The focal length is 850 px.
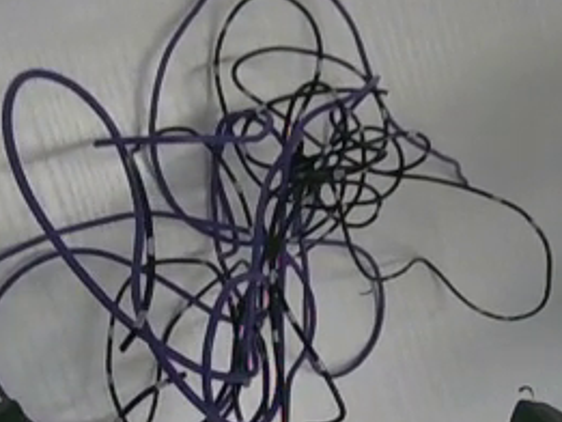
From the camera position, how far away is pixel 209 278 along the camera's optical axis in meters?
0.26

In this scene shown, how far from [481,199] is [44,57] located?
0.16m

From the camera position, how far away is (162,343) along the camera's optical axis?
251mm

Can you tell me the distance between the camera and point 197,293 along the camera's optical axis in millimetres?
256

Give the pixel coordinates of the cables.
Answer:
(237, 255)

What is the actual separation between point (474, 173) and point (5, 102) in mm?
159

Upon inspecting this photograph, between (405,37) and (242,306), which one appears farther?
(405,37)

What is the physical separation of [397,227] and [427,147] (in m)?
0.03

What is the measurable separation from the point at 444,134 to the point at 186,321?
111 mm

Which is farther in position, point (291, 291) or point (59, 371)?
point (291, 291)

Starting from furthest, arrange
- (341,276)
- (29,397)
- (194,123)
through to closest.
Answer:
(341,276), (194,123), (29,397)

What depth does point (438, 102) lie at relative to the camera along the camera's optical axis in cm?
29.5

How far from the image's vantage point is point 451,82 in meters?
0.30

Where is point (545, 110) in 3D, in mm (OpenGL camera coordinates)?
(94, 35, -317)

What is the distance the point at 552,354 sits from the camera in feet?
1.06

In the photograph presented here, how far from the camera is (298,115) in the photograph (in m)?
0.27

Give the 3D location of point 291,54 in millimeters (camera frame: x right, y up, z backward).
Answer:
(2, 47, -270)

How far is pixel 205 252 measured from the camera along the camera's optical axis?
10.13 inches
